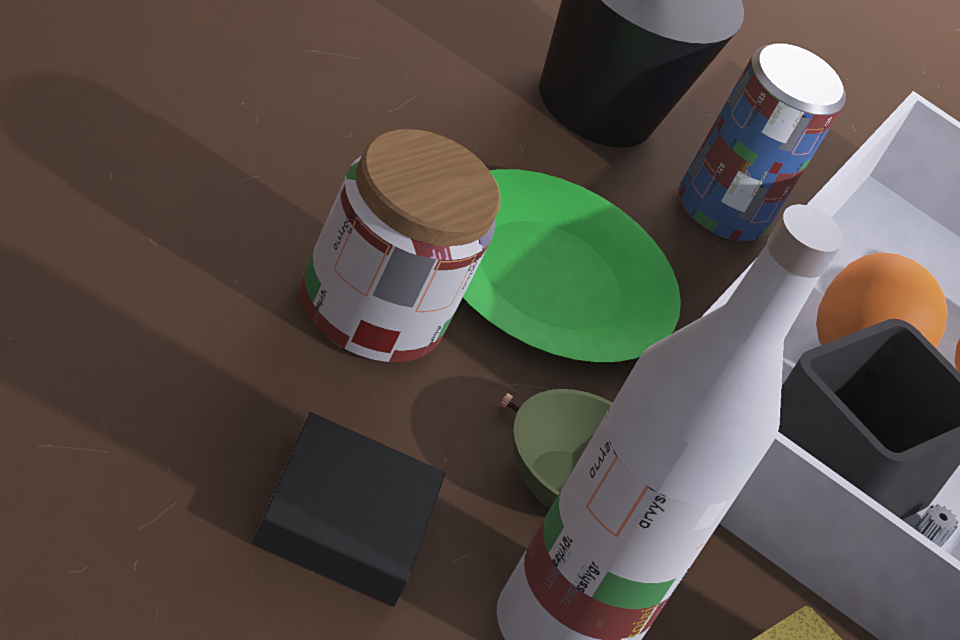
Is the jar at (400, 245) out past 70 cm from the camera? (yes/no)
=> yes
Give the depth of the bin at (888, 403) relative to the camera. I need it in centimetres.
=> 144 cm
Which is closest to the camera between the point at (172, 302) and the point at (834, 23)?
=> the point at (172, 302)
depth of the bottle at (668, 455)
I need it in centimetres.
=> 112 cm
